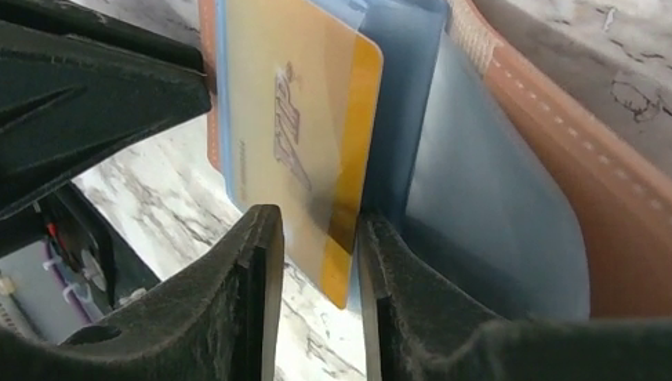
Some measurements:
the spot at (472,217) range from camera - 12 centimeters
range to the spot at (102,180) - 33 centimeters
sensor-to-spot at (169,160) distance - 25 centimeters
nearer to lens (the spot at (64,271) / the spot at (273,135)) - the spot at (273,135)
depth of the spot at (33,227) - 41 centimeters
